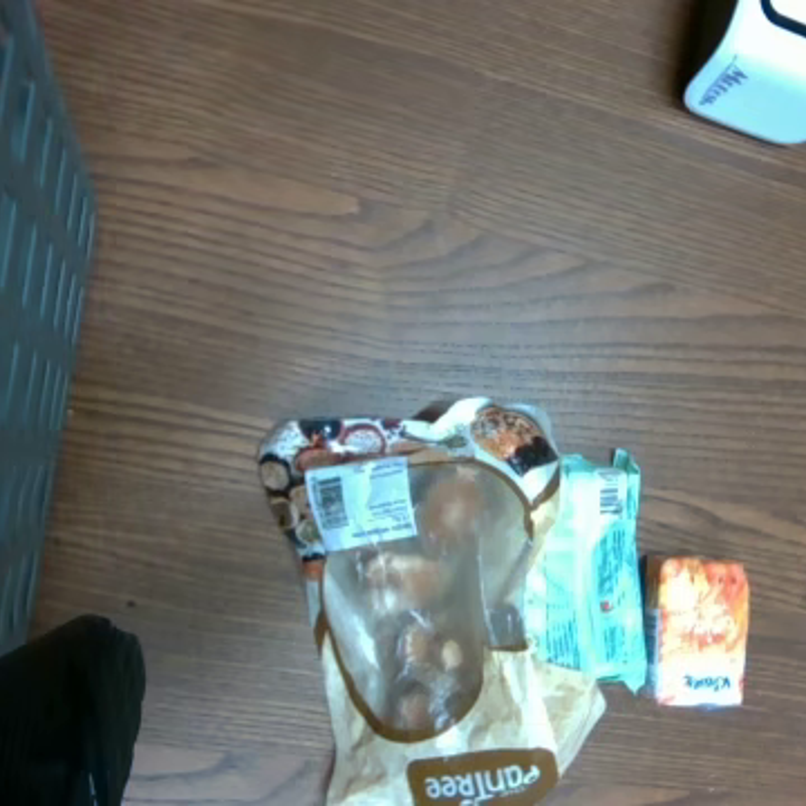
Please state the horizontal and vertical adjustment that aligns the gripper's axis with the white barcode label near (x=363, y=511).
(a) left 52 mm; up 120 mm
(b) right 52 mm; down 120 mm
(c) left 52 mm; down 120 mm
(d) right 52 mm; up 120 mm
c
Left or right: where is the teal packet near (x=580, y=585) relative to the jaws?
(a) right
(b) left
a
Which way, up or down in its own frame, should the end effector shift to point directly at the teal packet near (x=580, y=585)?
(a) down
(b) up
a
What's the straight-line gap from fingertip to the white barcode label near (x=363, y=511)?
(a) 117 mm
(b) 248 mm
b
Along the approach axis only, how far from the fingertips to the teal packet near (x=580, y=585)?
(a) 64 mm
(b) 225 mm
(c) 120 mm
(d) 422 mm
b
